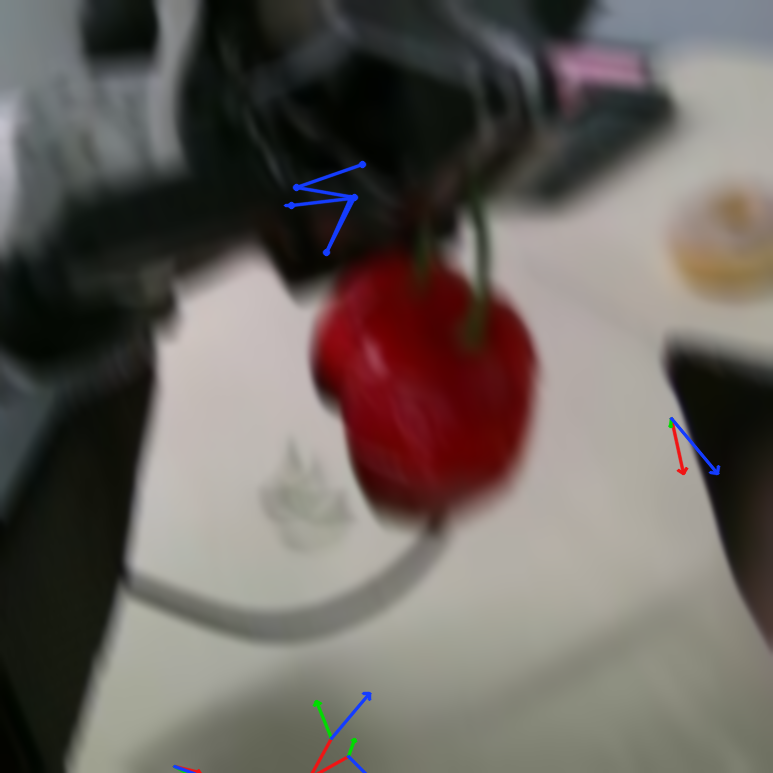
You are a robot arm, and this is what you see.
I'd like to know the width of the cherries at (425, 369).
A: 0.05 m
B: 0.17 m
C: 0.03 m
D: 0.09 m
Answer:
C
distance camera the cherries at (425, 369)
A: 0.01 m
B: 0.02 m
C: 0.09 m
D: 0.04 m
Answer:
C
